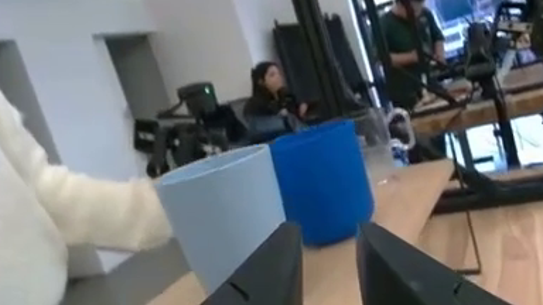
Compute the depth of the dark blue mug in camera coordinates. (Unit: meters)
It's 0.359 m away.
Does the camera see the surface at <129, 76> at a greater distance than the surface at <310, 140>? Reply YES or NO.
YES
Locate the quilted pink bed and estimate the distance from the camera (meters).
I can't see the quilted pink bed here.
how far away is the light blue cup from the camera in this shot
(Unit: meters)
It's about 0.266 m away.
